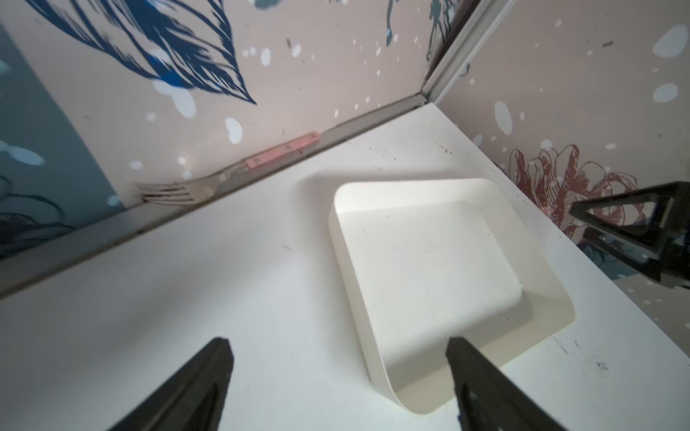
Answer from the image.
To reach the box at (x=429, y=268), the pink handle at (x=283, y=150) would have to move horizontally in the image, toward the right.
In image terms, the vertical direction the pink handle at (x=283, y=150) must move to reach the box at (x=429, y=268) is down.
